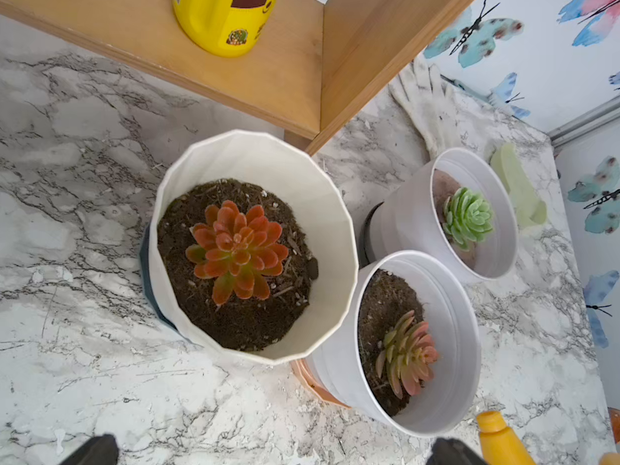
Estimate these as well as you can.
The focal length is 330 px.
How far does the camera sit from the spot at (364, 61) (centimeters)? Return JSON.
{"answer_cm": 28.9}
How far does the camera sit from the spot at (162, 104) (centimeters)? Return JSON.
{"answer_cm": 32.9}
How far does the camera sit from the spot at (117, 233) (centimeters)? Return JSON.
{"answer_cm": 27.0}
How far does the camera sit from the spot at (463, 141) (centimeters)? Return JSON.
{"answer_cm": 61.5}
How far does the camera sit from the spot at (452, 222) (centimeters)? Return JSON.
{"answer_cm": 35.2}
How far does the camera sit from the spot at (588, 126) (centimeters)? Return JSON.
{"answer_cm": 79.4}
